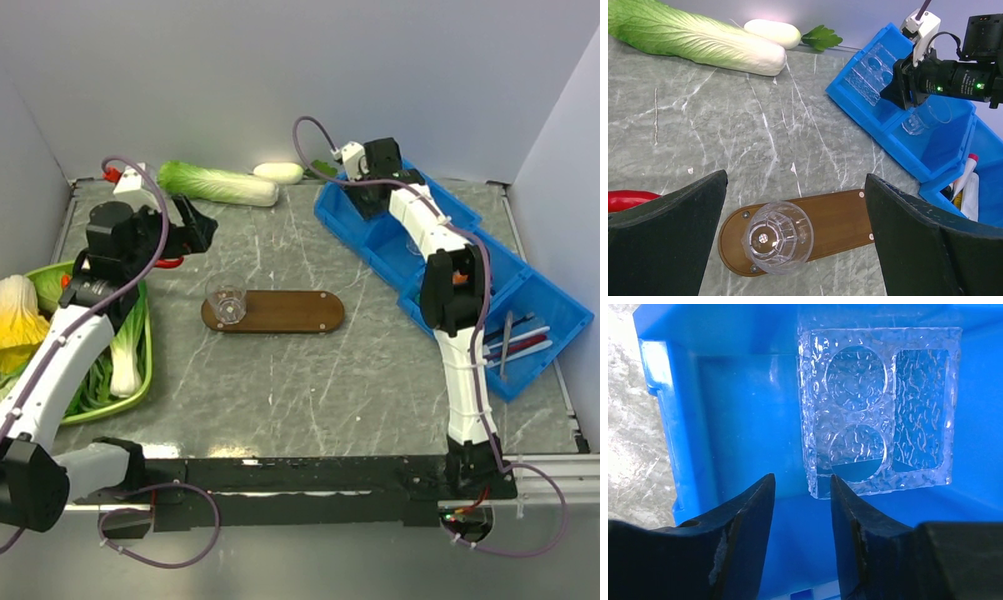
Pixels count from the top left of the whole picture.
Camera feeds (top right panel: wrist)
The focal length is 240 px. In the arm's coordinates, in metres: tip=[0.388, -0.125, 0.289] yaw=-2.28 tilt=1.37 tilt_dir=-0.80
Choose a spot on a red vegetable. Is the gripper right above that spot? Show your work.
Red vegetable: pixel (626, 200)
Where the gripper would land: (732, 231)
Offset right in the picture ≈ -0.119 m
Offset up in the picture ≈ 0.008 m
Picture right, in the arm's axes = (cos(yaw), sin(yaw)) = (cos(-2.28), sin(-2.28)) = (-0.651, -0.759)
Picture up, in the arm's axes = (-sin(yaw), cos(yaw)) = (0.759, -0.651)
Move = offset right × picture right + offset up × picture up = -0.119 × (-0.651, -0.759) + 0.008 × (0.759, -0.651) = (0.084, 0.085) m
Target = tip + move = (0.388, -0.125) + (0.084, 0.085) = (0.472, -0.040) m
Distance to move = √(0.084² + 0.085²) = 0.120 m
Lined up (within 0.02 m)? 0.120 ≥ 0.02, so no
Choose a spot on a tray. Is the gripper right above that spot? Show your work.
Tray: pixel (839, 219)
Where the gripper would land: (732, 231)
Offset right in the picture ≈ 0.180 m
Offset up in the picture ≈ 0.033 m
Picture right, in the arm's axes = (cos(yaw), sin(yaw)) = (cos(-2.28), sin(-2.28)) = (-0.651, -0.759)
Picture up, in the arm's axes = (-sin(yaw), cos(yaw)) = (0.759, -0.651)
Move = offset right × picture right + offset up × picture up = 0.180 × (-0.651, -0.759) + 0.033 × (0.759, -0.651) = (-0.092, -0.158) m
Target = tip + move = (0.388, -0.125) + (-0.092, -0.158) = (0.296, -0.283) m
Distance to move = √((-0.092)² + (-0.158)²) = 0.183 m
Lined up (within 0.02 m)? 0.183 ≥ 0.02, so no
